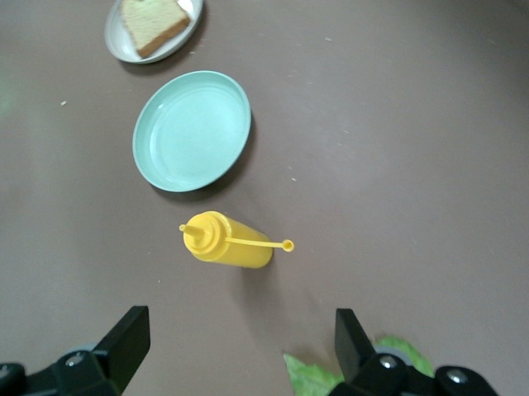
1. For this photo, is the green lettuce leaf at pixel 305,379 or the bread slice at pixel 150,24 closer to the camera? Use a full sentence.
Looking at the green lettuce leaf at pixel 305,379 and the bread slice at pixel 150,24, what sits nearer the lens is the green lettuce leaf.
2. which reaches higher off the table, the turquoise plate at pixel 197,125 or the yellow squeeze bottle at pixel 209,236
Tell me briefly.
The one that's taller is the yellow squeeze bottle.
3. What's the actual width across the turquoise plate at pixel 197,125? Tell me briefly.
The turquoise plate at pixel 197,125 measures 19.7 cm across.
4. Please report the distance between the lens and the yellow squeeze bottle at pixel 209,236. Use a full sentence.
The distance from the camera to the yellow squeeze bottle at pixel 209,236 comes out to 28.3 cm.
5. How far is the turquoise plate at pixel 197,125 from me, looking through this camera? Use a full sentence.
Measured from the camera, the turquoise plate at pixel 197,125 is 50.2 cm away.
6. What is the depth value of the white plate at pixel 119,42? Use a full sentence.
The white plate at pixel 119,42 sits 59.3 cm from the camera.
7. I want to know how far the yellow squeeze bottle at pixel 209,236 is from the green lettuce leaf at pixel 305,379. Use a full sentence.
The estimated distance from the green lettuce leaf at pixel 305,379 to the yellow squeeze bottle at pixel 209,236 is 21.1 cm.
